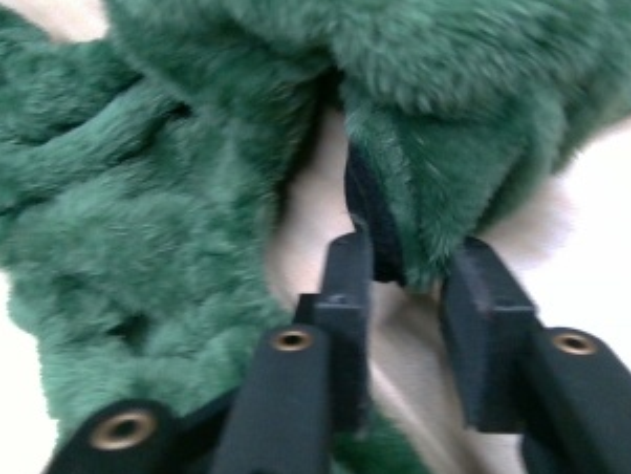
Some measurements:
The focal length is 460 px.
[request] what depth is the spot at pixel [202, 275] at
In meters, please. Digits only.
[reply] 0.103
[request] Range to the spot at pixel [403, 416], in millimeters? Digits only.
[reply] 102
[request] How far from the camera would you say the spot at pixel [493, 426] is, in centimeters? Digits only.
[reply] 7.3
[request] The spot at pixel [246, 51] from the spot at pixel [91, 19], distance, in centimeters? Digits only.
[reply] 15.0
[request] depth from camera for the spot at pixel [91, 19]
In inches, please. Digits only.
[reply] 8.0
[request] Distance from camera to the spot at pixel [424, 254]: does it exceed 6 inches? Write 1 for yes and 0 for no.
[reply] 0
